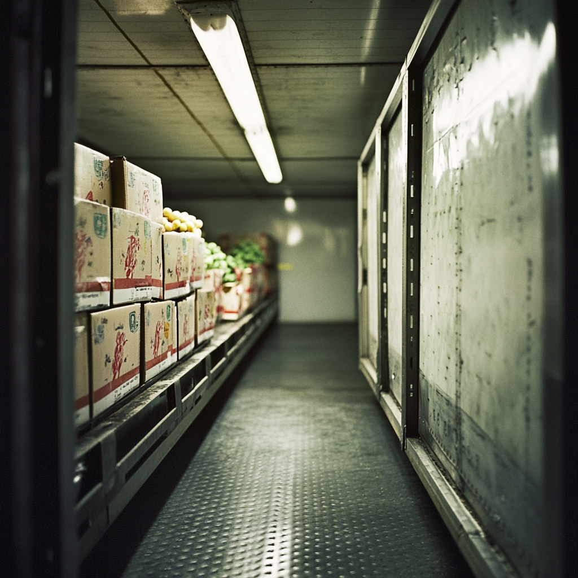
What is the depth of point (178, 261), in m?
2.559
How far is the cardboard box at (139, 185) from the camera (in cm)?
215.4
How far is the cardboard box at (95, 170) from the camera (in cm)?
186.5
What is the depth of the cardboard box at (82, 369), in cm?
148.2
